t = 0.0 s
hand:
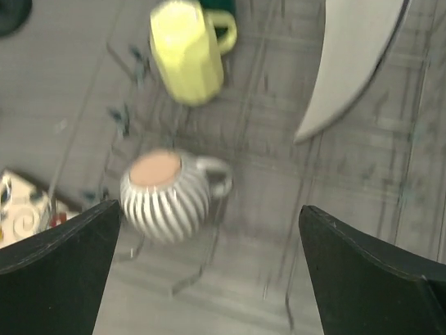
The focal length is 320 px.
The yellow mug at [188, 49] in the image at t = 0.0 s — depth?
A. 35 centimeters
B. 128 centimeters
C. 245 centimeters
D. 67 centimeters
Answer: A. 35 centimeters
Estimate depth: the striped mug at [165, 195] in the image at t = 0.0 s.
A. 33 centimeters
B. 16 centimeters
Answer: A. 33 centimeters
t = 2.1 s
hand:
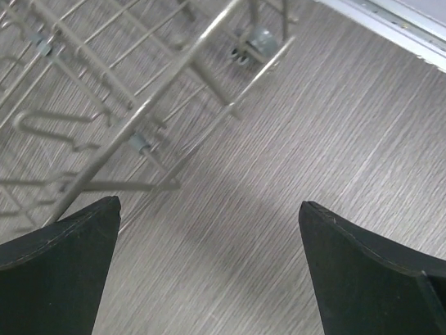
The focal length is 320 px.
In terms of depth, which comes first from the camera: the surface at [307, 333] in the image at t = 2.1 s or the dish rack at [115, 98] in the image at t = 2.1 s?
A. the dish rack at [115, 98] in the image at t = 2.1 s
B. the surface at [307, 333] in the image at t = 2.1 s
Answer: B. the surface at [307, 333] in the image at t = 2.1 s
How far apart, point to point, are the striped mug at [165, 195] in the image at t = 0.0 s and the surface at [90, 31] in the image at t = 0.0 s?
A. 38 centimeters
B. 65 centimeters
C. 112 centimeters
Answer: A. 38 centimeters
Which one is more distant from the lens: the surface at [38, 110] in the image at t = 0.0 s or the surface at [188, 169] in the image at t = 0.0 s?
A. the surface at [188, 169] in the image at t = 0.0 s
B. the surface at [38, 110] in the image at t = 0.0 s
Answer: B. the surface at [38, 110] in the image at t = 0.0 s
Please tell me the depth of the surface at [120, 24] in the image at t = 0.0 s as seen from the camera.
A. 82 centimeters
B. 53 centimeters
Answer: B. 53 centimeters
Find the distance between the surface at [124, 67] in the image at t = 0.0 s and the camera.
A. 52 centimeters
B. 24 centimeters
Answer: A. 52 centimeters
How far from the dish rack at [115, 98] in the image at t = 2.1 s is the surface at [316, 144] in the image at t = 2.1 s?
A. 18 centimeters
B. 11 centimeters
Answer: A. 18 centimeters
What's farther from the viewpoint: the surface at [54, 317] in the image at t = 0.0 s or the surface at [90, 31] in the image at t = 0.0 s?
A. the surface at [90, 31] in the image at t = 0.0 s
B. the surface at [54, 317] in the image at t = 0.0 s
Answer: A. the surface at [90, 31] in the image at t = 0.0 s
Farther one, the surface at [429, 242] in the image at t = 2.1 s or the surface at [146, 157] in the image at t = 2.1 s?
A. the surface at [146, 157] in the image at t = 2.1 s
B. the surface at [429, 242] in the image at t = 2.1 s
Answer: A. the surface at [146, 157] in the image at t = 2.1 s
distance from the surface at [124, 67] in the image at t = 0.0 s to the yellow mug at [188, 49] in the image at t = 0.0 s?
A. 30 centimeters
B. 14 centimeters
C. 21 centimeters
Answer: C. 21 centimeters
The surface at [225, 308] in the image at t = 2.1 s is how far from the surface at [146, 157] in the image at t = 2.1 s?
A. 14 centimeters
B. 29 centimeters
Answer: A. 14 centimeters
